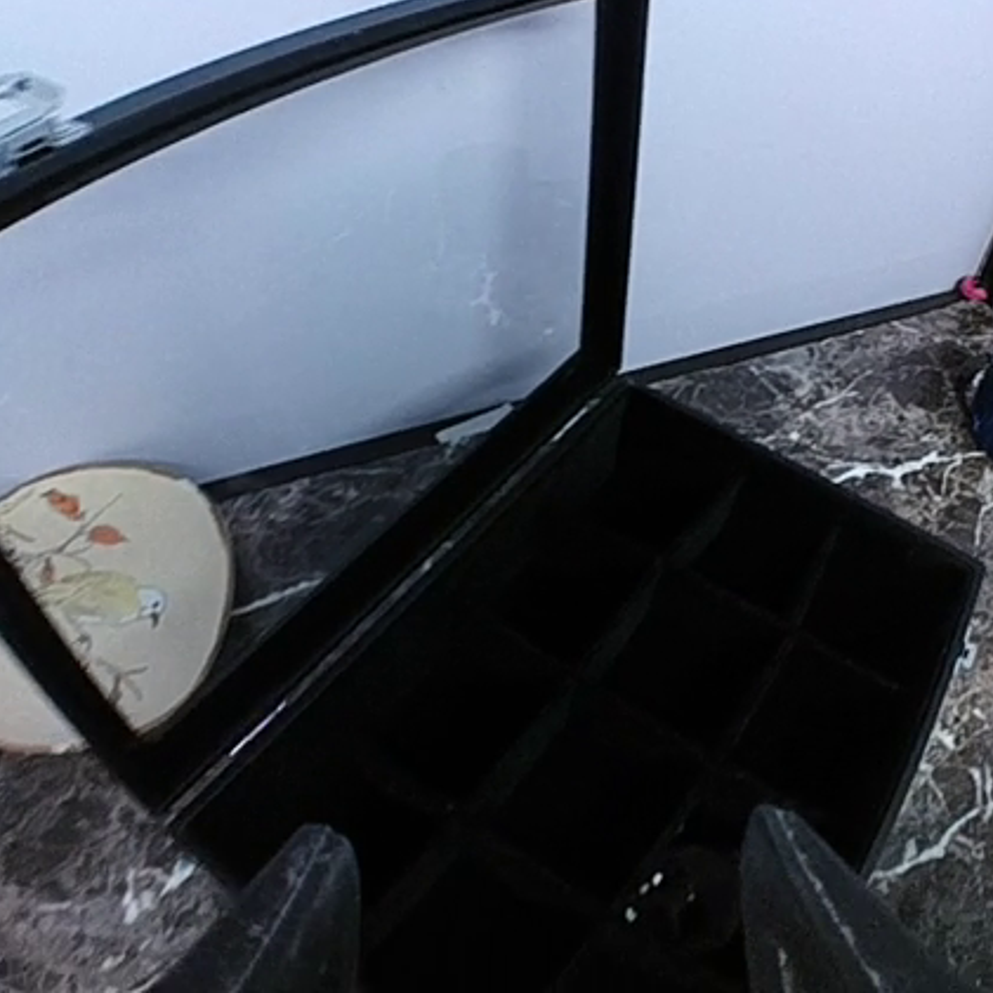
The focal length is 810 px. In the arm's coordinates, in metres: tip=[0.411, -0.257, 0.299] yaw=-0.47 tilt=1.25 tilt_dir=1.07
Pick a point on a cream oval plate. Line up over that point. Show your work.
Cream oval plate: pixel (119, 550)
Going straight down, the gripper lands: below the picture
Gap right in the picture: about -0.231 m
Gap up in the picture: about 0.243 m
Picture right, in the arm's axes = (cos(yaw), sin(yaw)) = (cos(-0.47), sin(-0.47)) = (0.892, -0.453)
Picture up, in the arm's axes = (-sin(yaw), cos(yaw)) = (0.453, 0.892)
Move = gap right * picture right + gap up * picture up = -0.231 * (0.892, -0.453) + 0.243 * (0.453, 0.892) = (-0.096, 0.321) m
New position = tip + move = (0.411, -0.257) + (-0.096, 0.321) = (0.315, 0.064) m
Length of the move = sqrt((-0.096)^2 + 0.321^2) = 0.335 m
Lined up to begin with (within 0.02 m)? 0.335 >= 0.02, so no
